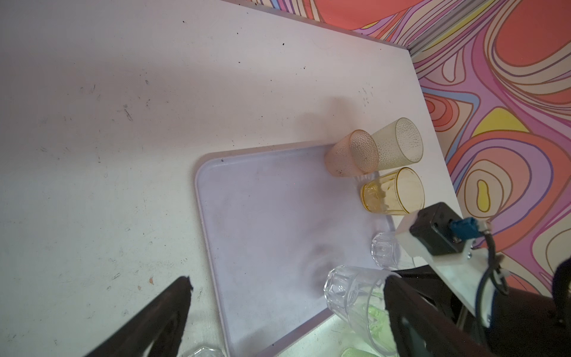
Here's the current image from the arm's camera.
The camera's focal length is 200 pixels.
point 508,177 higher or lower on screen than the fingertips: higher
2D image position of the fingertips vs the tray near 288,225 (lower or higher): lower
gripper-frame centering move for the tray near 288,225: right 0.6 centimetres / down 13.0 centimetres
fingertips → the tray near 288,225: 24.0 centimetres
